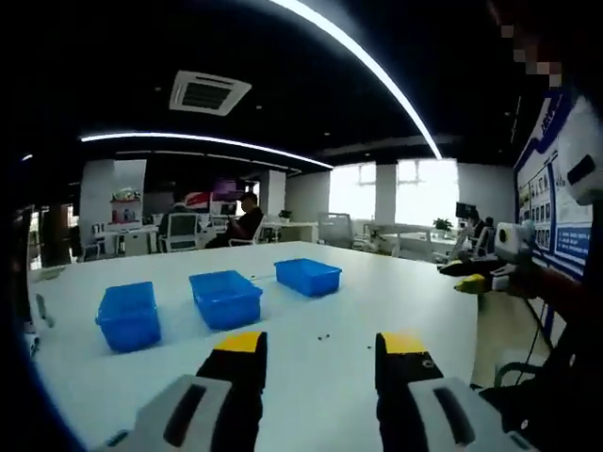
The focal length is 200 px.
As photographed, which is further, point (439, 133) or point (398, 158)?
point (398, 158)

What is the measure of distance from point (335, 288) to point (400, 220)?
15.524 ft

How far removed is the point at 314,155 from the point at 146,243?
14.183 feet

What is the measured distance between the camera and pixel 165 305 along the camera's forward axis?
0.330 m

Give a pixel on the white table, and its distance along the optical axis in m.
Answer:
(396, 292), 0.505 m

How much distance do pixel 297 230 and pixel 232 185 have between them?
7.577 ft

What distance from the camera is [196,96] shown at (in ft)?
5.222

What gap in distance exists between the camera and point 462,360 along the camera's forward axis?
20.3 centimetres

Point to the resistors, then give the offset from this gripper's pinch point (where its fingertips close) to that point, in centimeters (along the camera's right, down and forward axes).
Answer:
[323, 336], offset (1.6, 10.3, 18.1)

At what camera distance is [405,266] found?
31.26 inches

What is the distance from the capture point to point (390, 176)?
471.7cm

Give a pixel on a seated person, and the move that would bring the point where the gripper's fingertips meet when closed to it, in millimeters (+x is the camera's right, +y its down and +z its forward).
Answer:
(247, 219), offset (-876, -370, 2310)

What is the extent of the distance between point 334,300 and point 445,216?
4680 millimetres

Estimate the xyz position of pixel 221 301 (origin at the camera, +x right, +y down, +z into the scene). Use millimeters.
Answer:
(-157, 96, 297)

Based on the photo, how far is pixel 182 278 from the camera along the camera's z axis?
0.506 m

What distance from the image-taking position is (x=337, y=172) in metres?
5.638

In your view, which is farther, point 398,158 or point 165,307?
point 398,158

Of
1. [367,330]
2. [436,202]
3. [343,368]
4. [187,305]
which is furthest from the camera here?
[436,202]

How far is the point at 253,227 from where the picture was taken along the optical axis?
7.876ft

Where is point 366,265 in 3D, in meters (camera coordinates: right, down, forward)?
(0.213, 0.086, 0.818)
